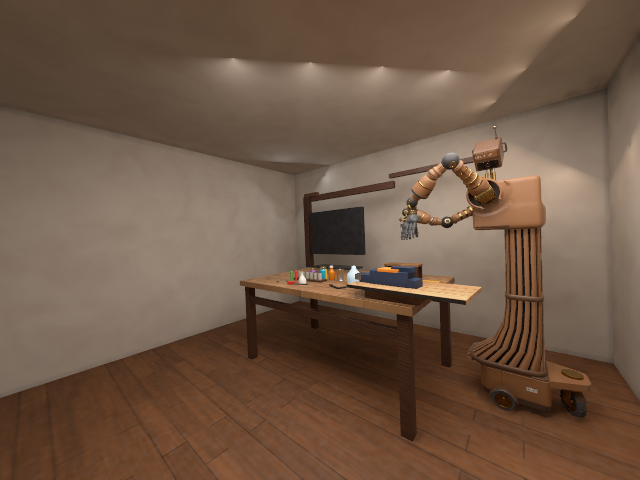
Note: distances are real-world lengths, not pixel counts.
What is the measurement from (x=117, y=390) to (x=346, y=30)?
306.6 centimetres

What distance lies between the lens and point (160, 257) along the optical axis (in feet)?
9.12

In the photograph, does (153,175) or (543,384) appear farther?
(153,175)

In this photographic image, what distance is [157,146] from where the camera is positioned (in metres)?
2.78

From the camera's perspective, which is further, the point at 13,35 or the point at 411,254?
the point at 411,254

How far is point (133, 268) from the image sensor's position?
2585mm

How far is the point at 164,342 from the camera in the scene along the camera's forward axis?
2794mm

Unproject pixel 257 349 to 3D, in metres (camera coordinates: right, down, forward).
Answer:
(-0.629, 1.102, 2.412)

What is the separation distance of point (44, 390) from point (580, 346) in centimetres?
466.6

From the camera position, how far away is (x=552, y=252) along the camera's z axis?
2.28 metres

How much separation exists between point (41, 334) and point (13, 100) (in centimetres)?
192.8

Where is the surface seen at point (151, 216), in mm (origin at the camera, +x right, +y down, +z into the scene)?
(-1914, -267, 2722)

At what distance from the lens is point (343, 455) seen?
4.245 ft

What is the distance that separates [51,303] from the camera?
83.84 inches

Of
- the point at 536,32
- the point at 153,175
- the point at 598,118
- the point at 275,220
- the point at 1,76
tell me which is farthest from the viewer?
the point at 275,220

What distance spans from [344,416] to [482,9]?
8.183 ft

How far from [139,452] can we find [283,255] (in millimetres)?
3035

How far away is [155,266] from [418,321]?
3.26m

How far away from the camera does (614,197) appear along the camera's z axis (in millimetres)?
1940

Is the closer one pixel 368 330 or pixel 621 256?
pixel 368 330

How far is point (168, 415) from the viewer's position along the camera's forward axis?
1.64 metres

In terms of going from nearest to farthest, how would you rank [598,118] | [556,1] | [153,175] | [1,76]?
[556,1]
[1,76]
[598,118]
[153,175]

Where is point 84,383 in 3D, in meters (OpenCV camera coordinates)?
(-2.031, 1.237, 2.066)
